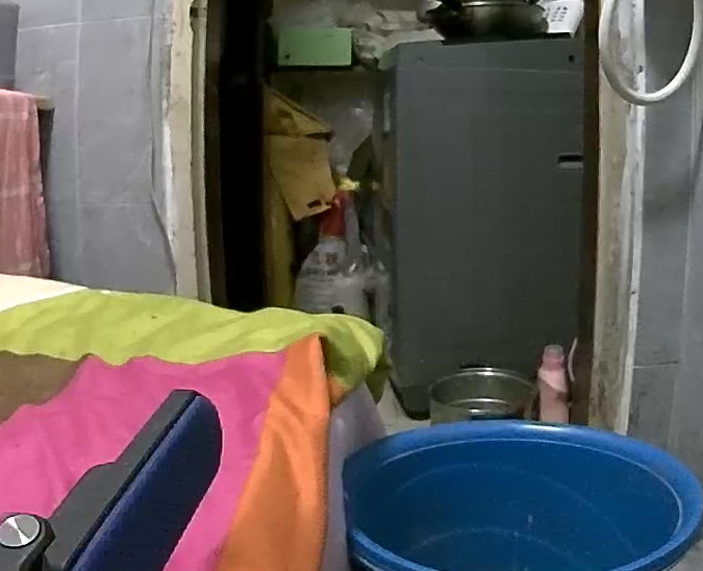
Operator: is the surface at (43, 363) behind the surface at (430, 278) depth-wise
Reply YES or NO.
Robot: NO
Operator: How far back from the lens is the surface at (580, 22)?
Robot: about 148.0 cm
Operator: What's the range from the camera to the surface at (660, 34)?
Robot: about 87.7 cm
